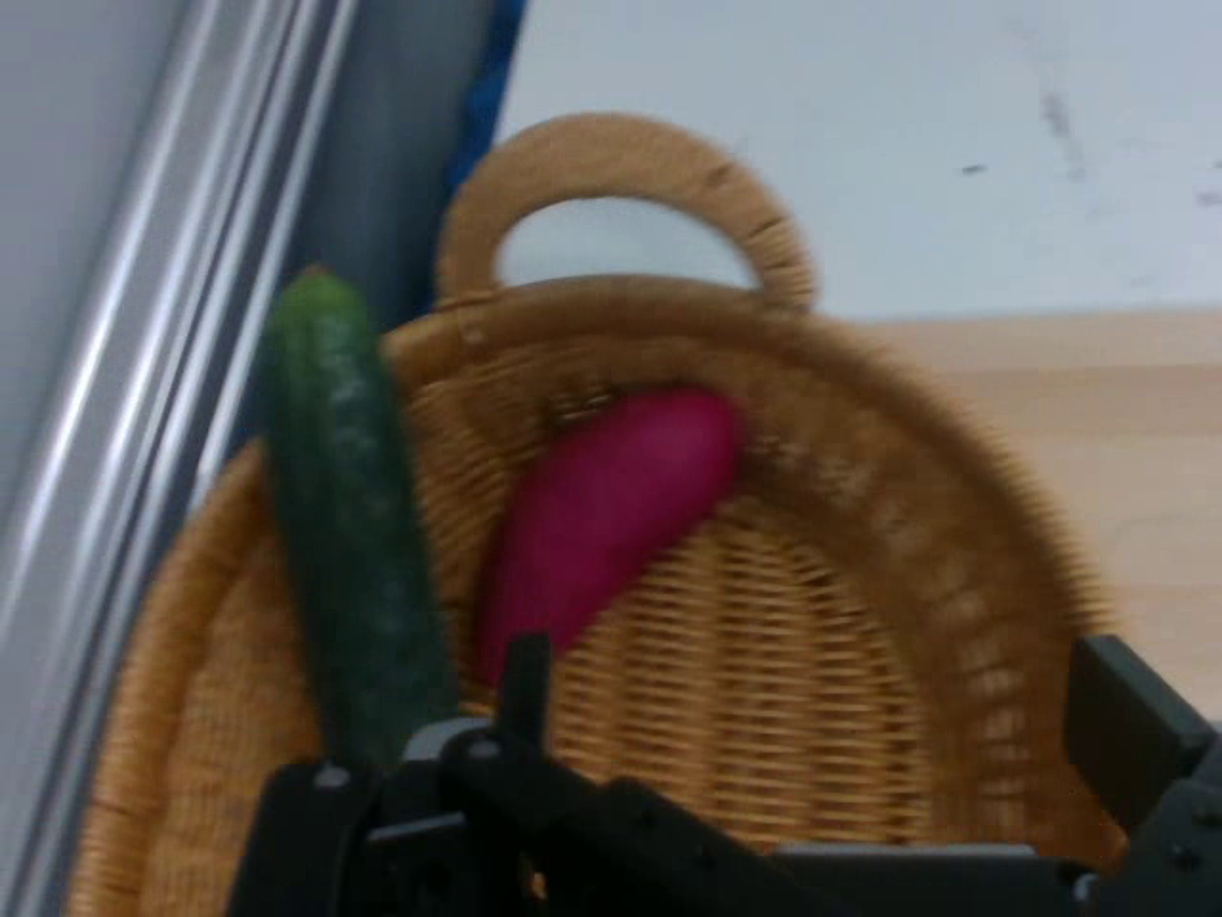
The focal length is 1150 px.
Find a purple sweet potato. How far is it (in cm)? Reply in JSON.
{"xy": [602, 507], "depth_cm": 33.3}
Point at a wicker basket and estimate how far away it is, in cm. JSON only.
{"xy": [917, 495], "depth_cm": 32.4}
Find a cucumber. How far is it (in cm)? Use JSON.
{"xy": [354, 535], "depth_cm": 30.2}
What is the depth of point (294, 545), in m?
0.31
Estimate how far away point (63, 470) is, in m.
0.51
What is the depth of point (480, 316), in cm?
33.7
